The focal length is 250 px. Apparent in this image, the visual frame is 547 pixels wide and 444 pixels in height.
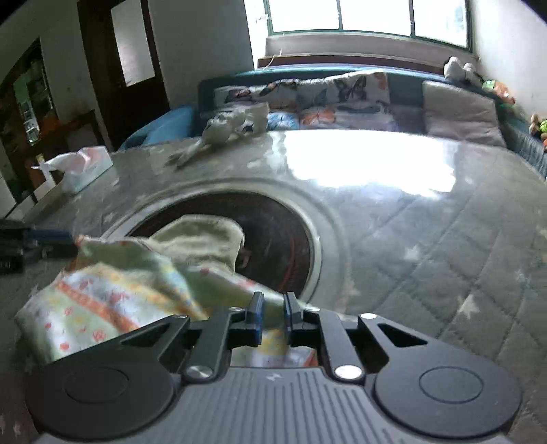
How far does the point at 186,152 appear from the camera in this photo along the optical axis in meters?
0.412

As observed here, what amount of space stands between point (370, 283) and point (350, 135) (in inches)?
13.32

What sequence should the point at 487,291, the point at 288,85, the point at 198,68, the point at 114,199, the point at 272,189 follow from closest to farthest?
the point at 487,291, the point at 272,189, the point at 114,199, the point at 288,85, the point at 198,68

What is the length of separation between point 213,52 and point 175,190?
1.743m

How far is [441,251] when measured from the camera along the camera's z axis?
20.2cm

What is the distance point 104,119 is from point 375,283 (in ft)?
9.279

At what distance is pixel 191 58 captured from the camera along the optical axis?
4.984ft

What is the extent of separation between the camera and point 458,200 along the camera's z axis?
257 millimetres

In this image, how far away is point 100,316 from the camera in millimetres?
162

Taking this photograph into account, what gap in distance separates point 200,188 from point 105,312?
22.2 centimetres

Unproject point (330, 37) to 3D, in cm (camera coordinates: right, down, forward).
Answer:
(50.7, -176.7, 168.9)

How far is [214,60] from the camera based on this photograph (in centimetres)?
152.1

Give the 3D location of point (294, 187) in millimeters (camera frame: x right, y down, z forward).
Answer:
(26, -62, 312)

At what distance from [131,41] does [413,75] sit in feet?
8.317

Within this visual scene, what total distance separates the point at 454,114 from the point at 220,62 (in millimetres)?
1671

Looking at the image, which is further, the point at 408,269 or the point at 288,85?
the point at 288,85

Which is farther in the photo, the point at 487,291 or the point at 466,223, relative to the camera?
the point at 466,223

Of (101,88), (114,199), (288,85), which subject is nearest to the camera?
(114,199)

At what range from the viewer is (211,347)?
68mm

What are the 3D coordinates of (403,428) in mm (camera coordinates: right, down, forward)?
(26, 39, 35)

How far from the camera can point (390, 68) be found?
4.500ft

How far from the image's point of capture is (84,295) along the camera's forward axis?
0.607ft
